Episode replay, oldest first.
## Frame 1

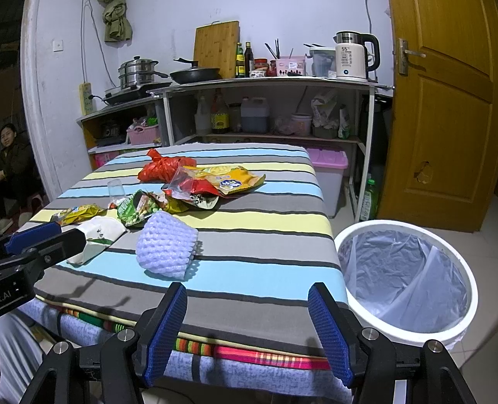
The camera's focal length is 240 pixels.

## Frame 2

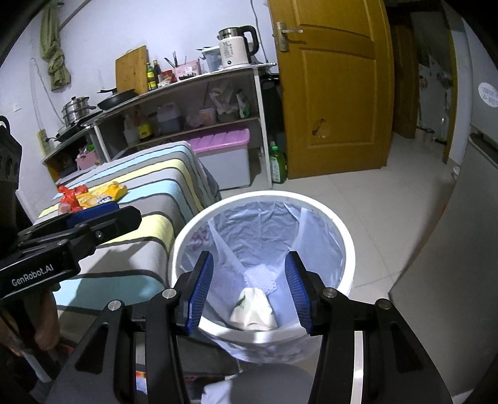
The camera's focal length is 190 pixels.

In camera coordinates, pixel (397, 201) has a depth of 0.916 m.
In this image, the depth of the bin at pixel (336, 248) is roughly 0.237 m.
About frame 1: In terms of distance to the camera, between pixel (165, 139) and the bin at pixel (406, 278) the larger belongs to pixel (165, 139).
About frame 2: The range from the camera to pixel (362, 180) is 1.115 m.
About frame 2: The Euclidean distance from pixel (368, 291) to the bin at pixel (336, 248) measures 0.542 m.
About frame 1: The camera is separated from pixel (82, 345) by 0.160 m.
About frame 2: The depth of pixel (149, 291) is 0.160 m.
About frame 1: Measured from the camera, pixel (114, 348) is 0.059 m away.
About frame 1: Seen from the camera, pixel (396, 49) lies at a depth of 0.767 m.
